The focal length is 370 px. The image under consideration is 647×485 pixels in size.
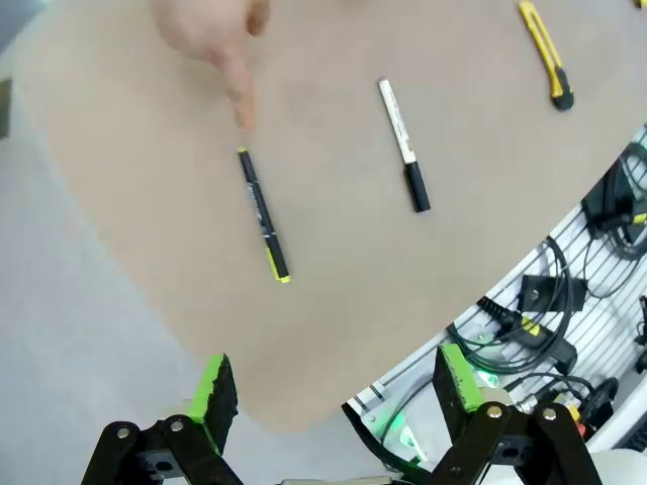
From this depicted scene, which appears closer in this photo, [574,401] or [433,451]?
[433,451]

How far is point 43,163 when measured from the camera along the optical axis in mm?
1142

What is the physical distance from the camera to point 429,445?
431 millimetres

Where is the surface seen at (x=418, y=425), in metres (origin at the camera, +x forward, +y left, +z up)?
(0.479, -0.141, -0.265)

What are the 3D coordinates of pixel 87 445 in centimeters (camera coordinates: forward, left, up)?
(130.1, 112.1, -95.6)

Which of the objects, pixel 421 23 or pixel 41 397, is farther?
pixel 41 397

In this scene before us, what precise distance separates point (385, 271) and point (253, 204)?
0.474ft

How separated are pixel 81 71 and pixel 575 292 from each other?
31.25 inches

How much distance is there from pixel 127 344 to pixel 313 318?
3.960 ft

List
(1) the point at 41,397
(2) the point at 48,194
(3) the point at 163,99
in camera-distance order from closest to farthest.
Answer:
(3) the point at 163,99 < (2) the point at 48,194 < (1) the point at 41,397

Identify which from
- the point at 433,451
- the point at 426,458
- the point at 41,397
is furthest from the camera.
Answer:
the point at 41,397

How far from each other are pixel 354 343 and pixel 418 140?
0.21 metres

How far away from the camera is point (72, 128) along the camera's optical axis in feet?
1.05

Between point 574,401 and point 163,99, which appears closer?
point 163,99

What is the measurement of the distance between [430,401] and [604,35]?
1.978 ft

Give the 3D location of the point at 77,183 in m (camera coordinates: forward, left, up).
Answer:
(0.329, 0.263, 0.067)

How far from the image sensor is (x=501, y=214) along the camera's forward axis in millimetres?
361

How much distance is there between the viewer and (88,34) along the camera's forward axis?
311mm

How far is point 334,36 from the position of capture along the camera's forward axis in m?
0.33

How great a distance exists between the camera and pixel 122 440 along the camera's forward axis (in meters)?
0.08

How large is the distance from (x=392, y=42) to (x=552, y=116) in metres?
0.21

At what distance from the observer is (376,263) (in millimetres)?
357

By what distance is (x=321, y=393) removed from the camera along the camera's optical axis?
369mm
